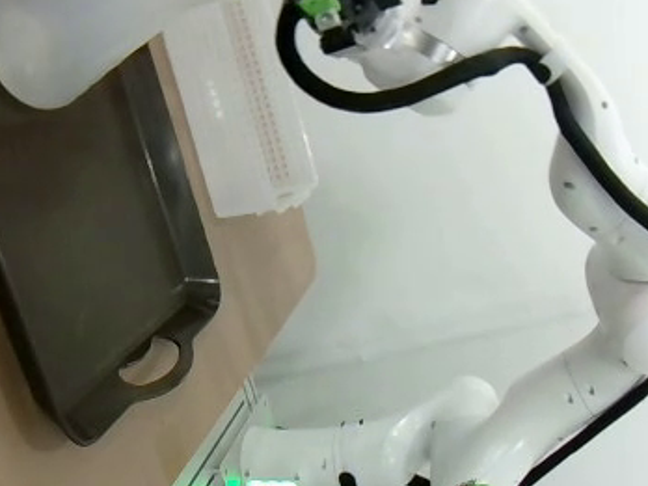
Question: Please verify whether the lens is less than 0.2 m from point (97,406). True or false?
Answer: false

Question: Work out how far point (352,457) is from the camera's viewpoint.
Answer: Estimated at 0.96 m.

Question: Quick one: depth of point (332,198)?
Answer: 1.76 m or so.

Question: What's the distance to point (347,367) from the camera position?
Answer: 1.86 m from the camera.

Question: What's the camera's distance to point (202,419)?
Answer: It's 0.61 m away.

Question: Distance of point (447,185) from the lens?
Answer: Maybe 1.70 m.

